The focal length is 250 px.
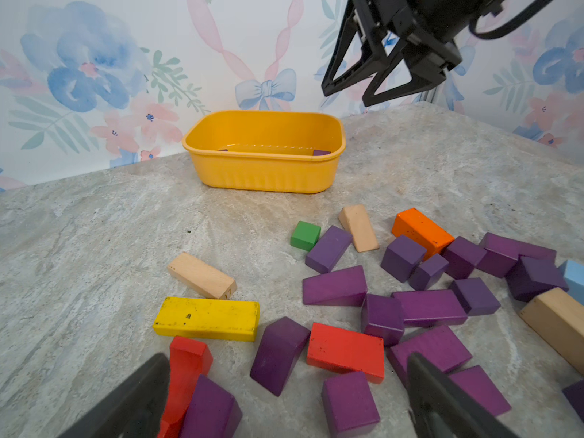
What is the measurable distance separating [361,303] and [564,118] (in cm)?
63.0

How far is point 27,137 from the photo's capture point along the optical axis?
39.1cm

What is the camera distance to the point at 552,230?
0.32 m

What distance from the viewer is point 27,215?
34.2 cm

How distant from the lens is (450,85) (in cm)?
69.5

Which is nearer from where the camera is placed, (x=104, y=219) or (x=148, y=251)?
(x=148, y=251)

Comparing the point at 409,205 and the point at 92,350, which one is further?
the point at 409,205

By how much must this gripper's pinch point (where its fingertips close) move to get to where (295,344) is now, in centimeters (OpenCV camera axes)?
(0.3, 3.9, 9.3)

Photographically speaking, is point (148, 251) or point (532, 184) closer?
point (148, 251)

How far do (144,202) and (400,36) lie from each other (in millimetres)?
367

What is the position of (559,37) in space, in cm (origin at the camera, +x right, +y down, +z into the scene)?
(52.7, -33.5, 49.6)

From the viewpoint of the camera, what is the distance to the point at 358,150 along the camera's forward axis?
48.1 cm

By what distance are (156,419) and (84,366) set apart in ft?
0.59

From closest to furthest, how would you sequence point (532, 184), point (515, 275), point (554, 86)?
1. point (515, 275)
2. point (532, 184)
3. point (554, 86)

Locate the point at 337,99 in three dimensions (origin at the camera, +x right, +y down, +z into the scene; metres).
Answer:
(0.113, -0.282, 0.623)

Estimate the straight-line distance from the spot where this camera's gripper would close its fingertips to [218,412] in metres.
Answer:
0.10

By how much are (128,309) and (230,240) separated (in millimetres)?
122

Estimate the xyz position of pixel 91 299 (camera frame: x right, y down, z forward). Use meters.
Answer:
(-0.205, 0.077, 0.247)

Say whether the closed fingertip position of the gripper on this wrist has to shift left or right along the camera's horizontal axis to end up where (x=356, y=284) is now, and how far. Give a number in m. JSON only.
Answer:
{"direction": "right", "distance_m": 0.062}

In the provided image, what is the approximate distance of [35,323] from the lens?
0.750 ft

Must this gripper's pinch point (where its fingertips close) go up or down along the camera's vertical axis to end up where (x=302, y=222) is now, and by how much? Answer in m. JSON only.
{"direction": "up", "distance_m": 0.048}

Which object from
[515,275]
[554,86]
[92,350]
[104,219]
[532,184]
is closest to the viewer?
[92,350]

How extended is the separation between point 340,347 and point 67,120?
1.717 feet

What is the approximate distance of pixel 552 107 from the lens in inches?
20.79

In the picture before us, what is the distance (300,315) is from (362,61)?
0.23 m

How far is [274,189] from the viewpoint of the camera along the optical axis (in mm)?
372

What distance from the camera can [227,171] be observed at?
0.36 metres
